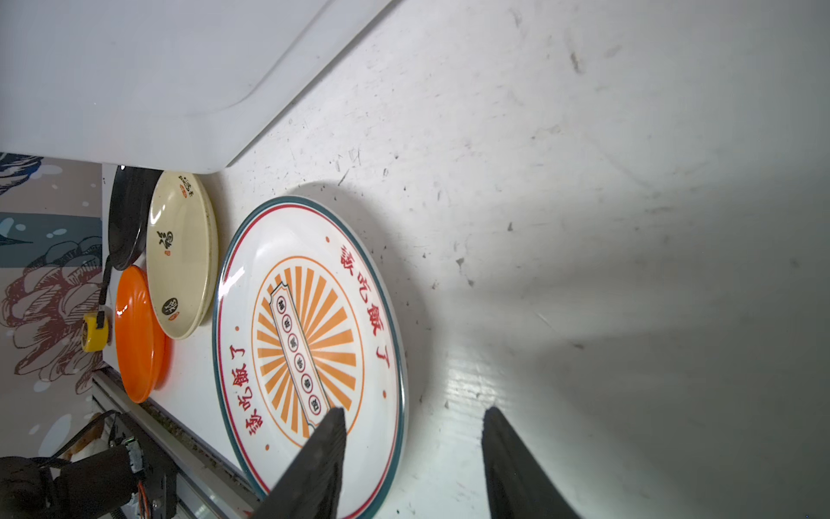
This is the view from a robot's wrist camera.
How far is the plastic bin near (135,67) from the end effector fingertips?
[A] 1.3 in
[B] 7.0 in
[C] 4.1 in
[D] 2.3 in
B
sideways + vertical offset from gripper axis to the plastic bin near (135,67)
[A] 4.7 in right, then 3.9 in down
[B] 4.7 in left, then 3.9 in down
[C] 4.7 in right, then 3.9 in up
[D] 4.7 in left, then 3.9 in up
D
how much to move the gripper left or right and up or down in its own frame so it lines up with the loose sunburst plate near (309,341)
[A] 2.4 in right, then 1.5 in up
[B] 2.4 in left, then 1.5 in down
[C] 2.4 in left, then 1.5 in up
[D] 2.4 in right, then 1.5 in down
B
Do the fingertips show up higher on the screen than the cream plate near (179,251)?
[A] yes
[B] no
B
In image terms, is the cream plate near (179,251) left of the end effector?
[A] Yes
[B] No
A
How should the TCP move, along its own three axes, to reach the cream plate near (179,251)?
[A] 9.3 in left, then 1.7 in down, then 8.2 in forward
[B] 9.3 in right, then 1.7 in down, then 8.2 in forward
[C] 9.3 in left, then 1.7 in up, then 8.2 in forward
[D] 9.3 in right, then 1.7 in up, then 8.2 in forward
A
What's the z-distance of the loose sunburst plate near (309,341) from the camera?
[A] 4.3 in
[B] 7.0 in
B
